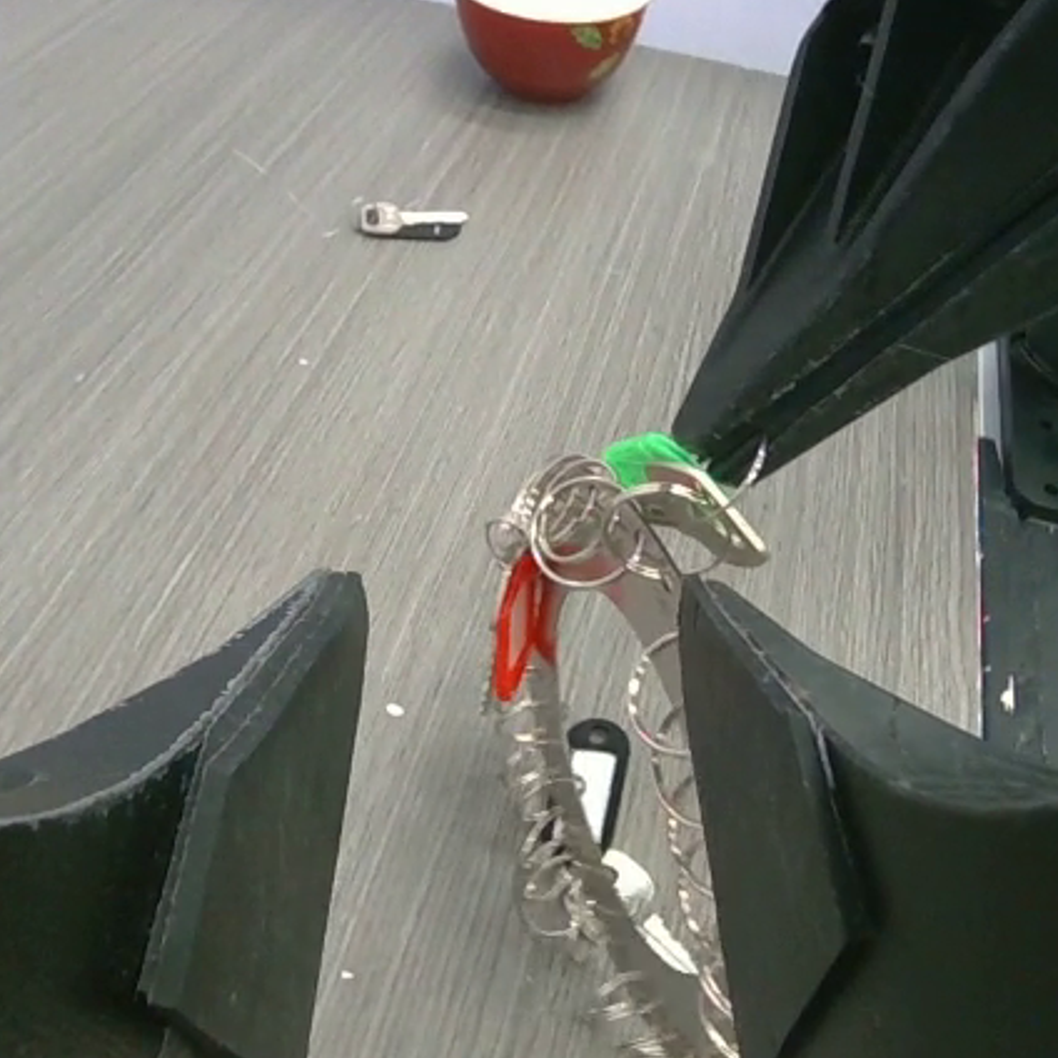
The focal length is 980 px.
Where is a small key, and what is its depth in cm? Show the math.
Location: (383, 220)
Opposite edges: (359, 217), (461, 227)
Size in the image = √((461 − 359)² + (227 − 217)²) = 102 px
Actual size ≈ 5.1 cm
Distance = focal length × actual size ÷ size in the image = 980 × 5.1 ÷ 102 = 49.0 cm
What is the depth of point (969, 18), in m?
0.141
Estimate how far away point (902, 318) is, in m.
0.136
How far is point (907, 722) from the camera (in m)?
0.089
